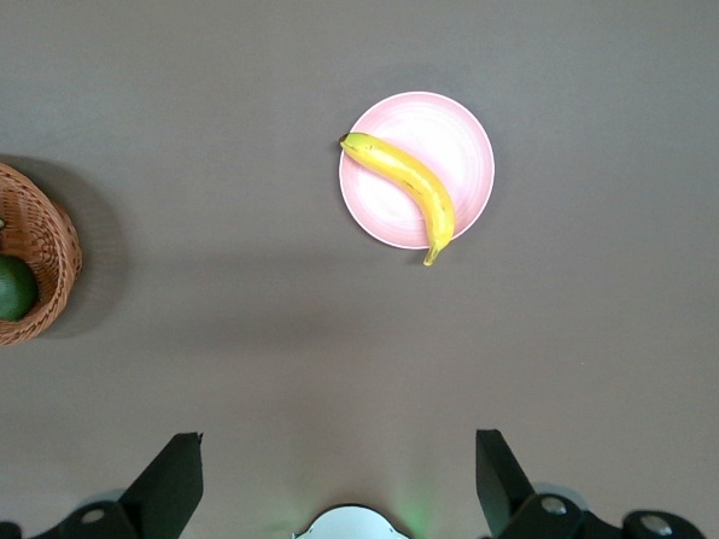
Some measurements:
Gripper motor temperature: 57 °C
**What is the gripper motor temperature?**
The gripper motor temperature is 57 °C.

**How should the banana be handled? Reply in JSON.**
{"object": "banana", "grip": "gentle, around the middle", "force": "low", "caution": "avoid squeezing or bruising it"}

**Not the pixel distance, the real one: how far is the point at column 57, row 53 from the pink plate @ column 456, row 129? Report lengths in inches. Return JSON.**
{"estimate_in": 20.3}

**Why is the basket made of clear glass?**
It isn't; it's brown woven wicker.

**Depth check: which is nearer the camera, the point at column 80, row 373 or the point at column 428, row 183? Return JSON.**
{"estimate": "point at column 428, row 183"}

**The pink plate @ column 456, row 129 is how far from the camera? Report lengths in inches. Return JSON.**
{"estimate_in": 23.3}

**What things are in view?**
There is a banana on a pink plate, a wicker basket holding a dark green object, and parts of a gripper, all over a grey surface.

